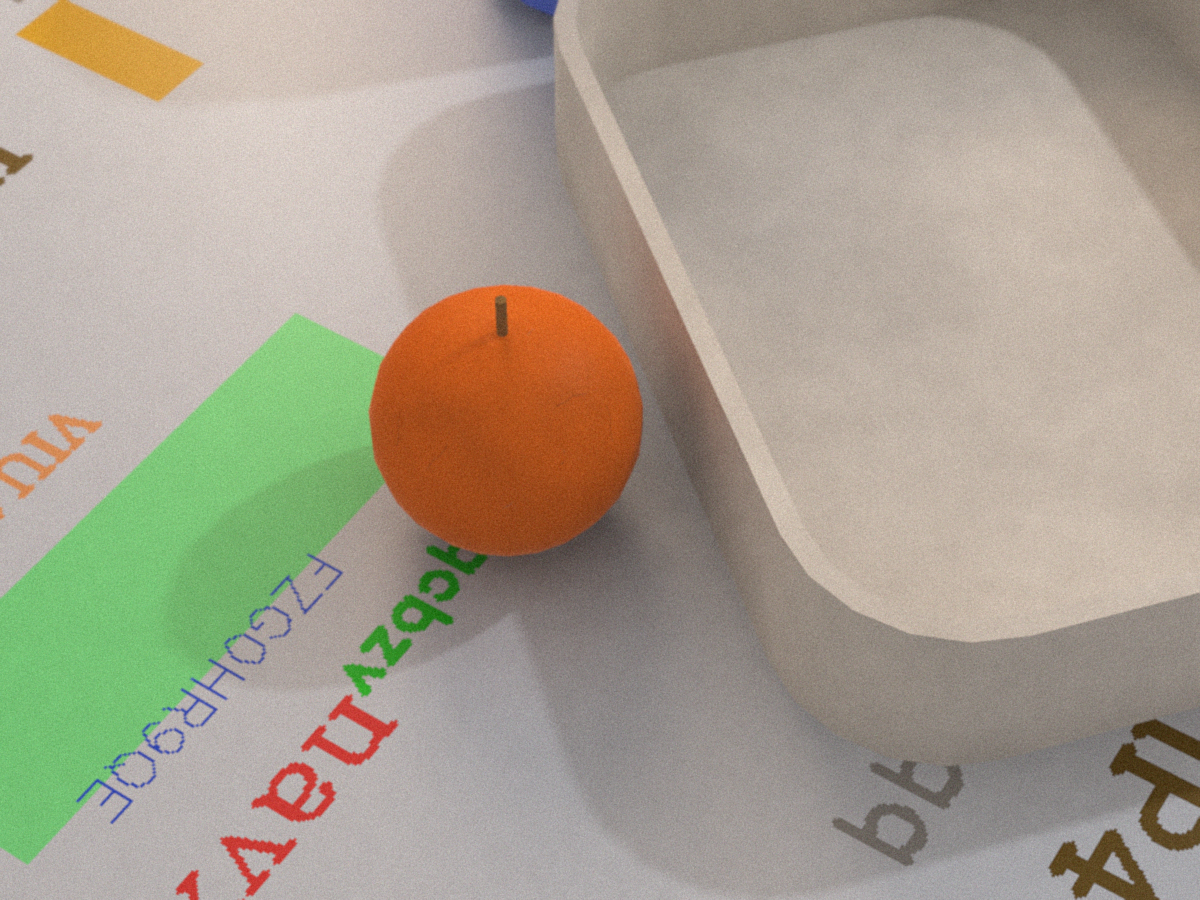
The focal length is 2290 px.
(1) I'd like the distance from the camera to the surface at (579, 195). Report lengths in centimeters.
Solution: 59.1 centimeters
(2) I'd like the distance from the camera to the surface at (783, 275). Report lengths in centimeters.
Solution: 58.1 centimeters
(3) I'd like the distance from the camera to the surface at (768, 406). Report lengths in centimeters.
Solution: 55.2 centimeters
